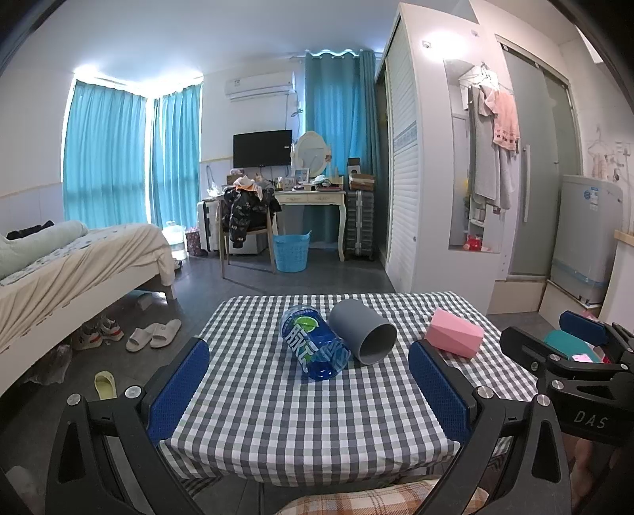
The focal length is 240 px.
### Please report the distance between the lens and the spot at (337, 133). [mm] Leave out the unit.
2460

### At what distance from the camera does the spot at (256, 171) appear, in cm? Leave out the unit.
271.9

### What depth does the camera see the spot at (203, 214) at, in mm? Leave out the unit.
2581

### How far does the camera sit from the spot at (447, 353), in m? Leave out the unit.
0.342

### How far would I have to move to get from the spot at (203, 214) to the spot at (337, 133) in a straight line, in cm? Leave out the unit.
179.8

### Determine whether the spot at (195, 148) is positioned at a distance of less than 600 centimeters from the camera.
Yep.

